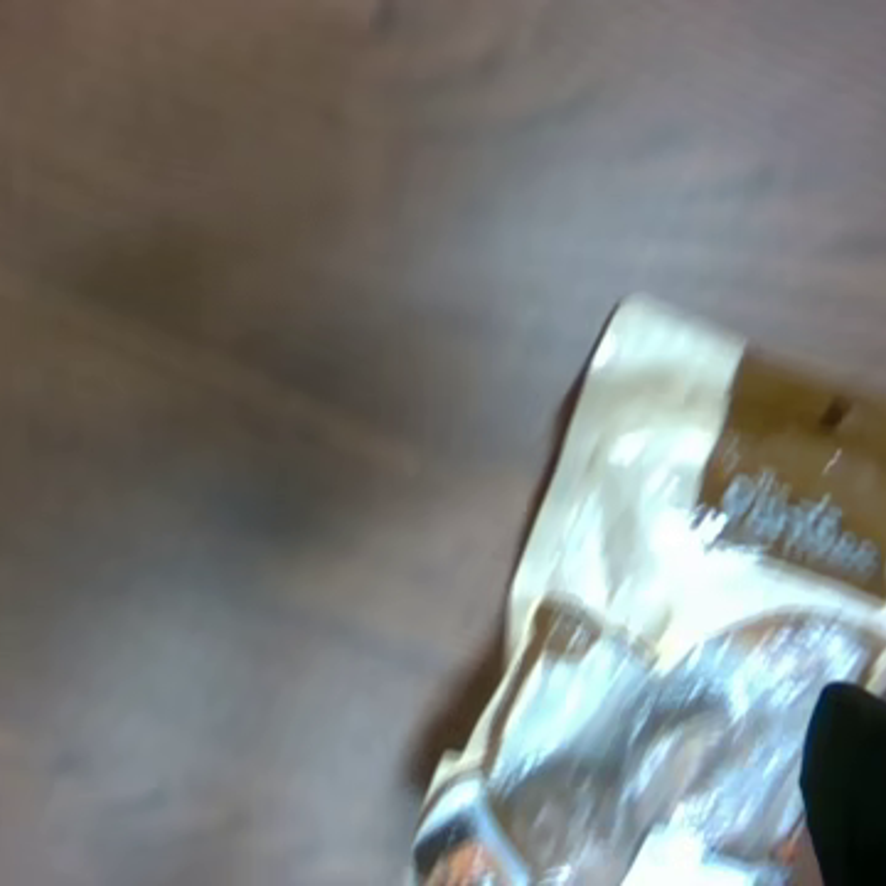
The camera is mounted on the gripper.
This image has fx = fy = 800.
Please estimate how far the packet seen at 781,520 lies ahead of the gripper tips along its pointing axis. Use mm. 145
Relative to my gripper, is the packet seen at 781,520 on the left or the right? right
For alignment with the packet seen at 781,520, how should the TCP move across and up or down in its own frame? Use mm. right 130, then down 60
